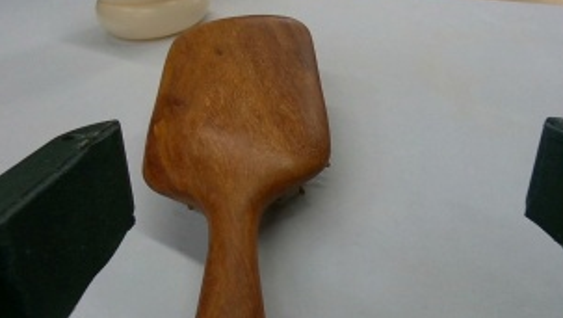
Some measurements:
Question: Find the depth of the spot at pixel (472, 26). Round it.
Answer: Roughly 13 inches from the viewpoint.

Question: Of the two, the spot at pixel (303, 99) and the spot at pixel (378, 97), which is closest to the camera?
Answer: The spot at pixel (303, 99) is the nearer one.

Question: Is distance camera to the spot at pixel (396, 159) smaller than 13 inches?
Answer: yes

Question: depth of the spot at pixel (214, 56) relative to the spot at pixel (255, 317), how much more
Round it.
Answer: The spot at pixel (214, 56) is 3 inches farther back.

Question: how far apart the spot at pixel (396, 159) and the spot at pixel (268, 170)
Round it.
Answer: Roughly 3 inches in a straight line.

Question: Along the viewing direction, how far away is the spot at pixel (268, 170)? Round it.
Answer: Roughly 6 inches.

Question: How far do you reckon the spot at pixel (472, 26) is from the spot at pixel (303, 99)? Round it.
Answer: Best guess: 9 inches.

